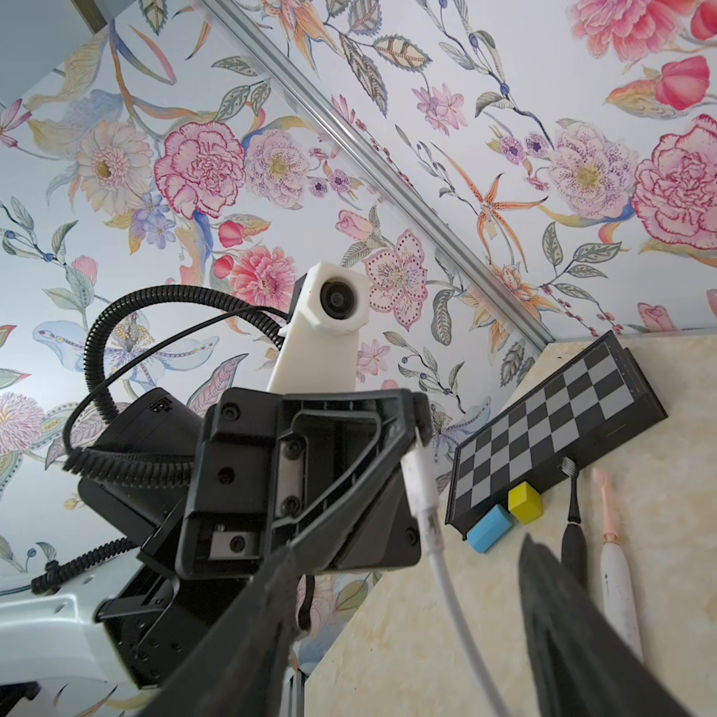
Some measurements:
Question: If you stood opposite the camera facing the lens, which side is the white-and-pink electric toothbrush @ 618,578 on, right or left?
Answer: left

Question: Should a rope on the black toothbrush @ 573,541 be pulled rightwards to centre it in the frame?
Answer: no

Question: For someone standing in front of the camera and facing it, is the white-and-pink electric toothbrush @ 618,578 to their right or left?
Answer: left

